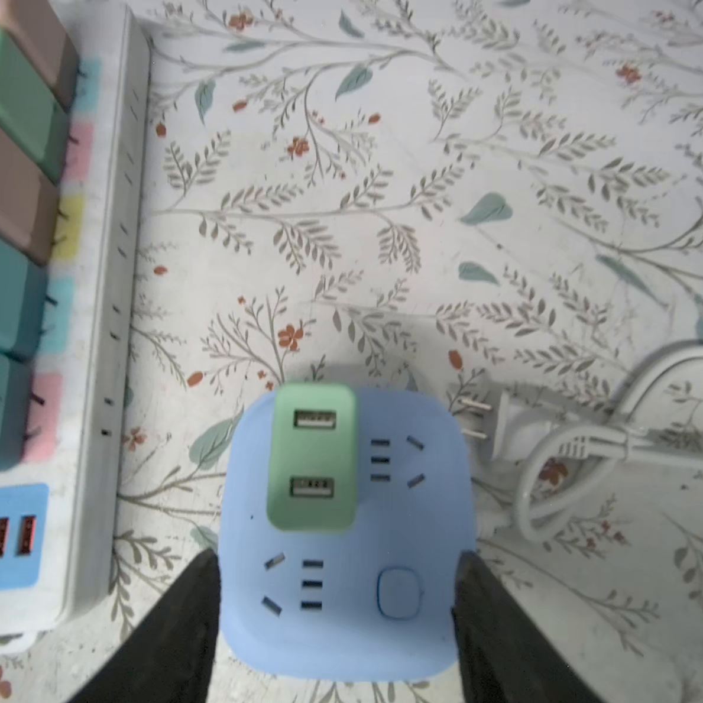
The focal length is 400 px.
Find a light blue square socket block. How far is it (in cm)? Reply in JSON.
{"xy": [345, 614], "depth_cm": 14.4}
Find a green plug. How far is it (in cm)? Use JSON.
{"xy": [313, 454], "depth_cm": 11.5}
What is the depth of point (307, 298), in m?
0.21
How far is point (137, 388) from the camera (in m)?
0.20
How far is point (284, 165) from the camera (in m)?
0.24
